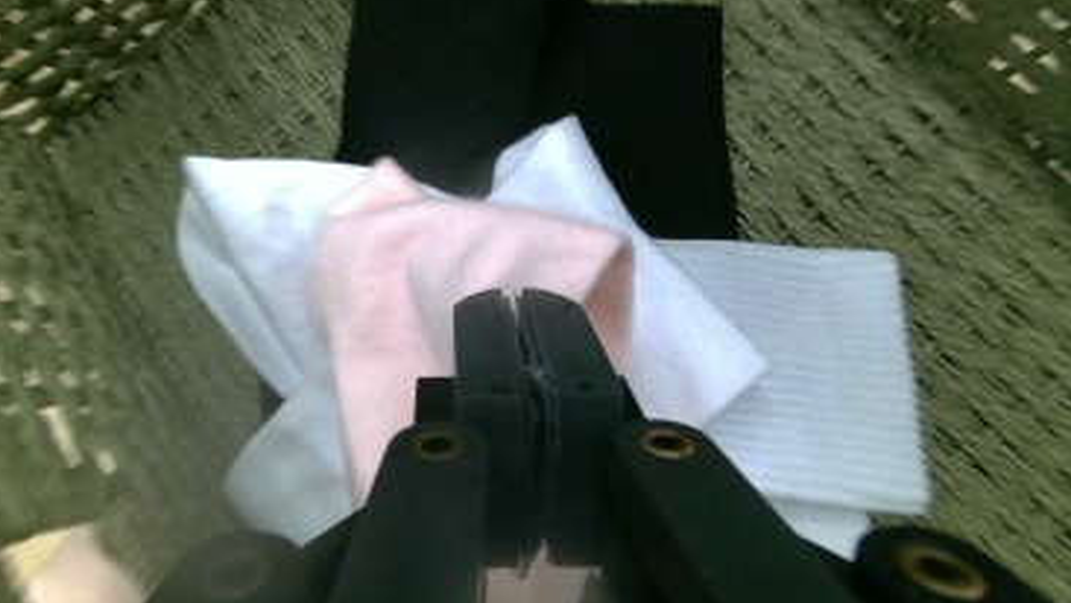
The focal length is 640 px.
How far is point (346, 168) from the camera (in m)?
0.181
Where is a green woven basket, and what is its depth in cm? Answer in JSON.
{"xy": [48, 402], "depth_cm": 14.7}
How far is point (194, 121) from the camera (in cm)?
22.5
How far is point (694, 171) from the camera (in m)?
0.190
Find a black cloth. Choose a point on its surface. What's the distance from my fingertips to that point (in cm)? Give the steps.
Where the fingertips would meet: pixel (505, 341), depth ≈ 11.2 cm
Black cloth: pixel (490, 54), depth ≈ 18.4 cm
Ahead = object depth - fingertip depth = 18.4 - 11.2 = 7.2 cm
Right of the fingertips ≈ 0.1 cm
Down from the fingertips ≈ -7.9 cm
Straight-line distance = sqrt(ahead^2 + right^2 + down^2) = sqrt(7.2^2 + 0.1^2 + (-7.9)^2) = 10.7 cm
